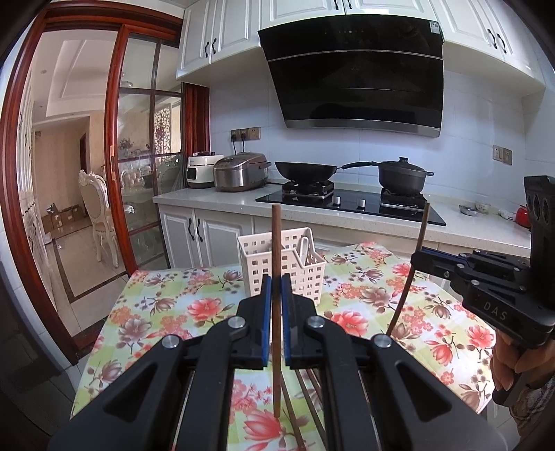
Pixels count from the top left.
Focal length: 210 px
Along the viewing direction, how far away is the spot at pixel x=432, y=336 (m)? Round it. approx. 0.29 m
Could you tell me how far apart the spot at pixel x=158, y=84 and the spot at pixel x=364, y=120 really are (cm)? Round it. approx. 144 cm
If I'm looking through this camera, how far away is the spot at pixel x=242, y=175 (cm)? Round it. approx. 115 cm
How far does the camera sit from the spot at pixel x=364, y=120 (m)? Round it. approx. 0.96 m
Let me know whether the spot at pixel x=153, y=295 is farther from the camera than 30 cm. yes
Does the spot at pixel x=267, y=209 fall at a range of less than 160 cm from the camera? yes
